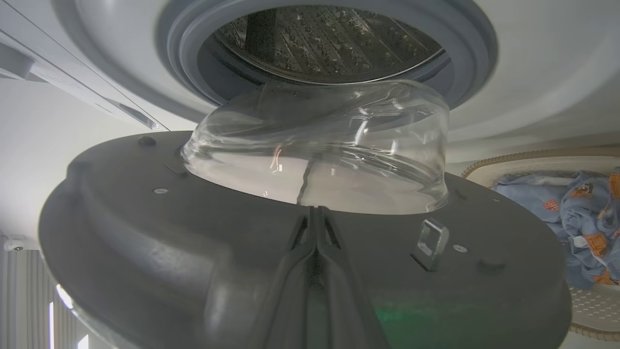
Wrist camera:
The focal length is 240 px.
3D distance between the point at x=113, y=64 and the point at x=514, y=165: 56.3 centimeters
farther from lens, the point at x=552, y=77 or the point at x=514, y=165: The point at x=514, y=165
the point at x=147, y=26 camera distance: 17.3 centimeters
